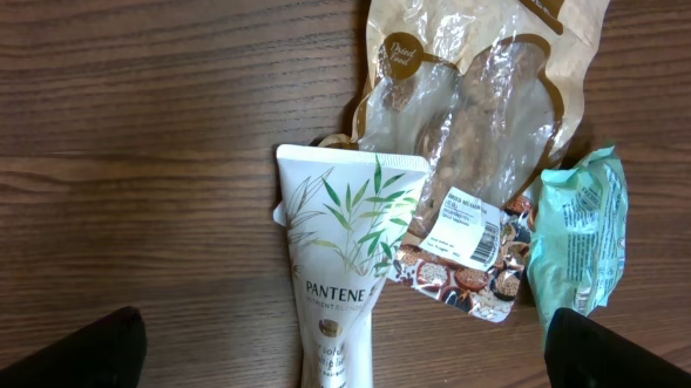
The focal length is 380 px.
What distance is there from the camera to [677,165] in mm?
291

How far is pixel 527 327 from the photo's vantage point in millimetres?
281

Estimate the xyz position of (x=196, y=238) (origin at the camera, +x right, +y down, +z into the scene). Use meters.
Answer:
(-0.083, 0.025, 0.212)

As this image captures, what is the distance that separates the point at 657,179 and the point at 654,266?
0.231 feet

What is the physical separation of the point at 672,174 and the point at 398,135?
236mm

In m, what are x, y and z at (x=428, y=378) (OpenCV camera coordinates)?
(0.058, 0.129, 0.267)

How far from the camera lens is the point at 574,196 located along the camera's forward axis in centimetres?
23.4

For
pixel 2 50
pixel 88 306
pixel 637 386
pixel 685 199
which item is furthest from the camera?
pixel 685 199

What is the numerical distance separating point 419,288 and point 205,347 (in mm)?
131

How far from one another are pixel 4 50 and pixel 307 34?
0.145 meters

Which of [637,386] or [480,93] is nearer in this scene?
[637,386]

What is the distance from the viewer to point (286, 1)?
20.2 cm

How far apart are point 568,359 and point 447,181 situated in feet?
0.461

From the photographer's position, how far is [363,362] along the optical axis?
21.8 centimetres

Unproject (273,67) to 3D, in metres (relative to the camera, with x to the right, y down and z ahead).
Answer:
(-0.039, -0.069, 0.207)

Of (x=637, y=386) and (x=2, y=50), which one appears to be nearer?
(x=637, y=386)

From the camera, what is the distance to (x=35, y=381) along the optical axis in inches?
2.47

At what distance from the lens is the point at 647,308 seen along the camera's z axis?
309 mm

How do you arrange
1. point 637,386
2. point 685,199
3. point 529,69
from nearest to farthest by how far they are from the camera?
point 637,386, point 529,69, point 685,199

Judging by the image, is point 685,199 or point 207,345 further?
point 685,199

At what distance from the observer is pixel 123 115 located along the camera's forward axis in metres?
0.192

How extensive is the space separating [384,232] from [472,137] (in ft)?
0.248

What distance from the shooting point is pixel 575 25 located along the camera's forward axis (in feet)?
0.778
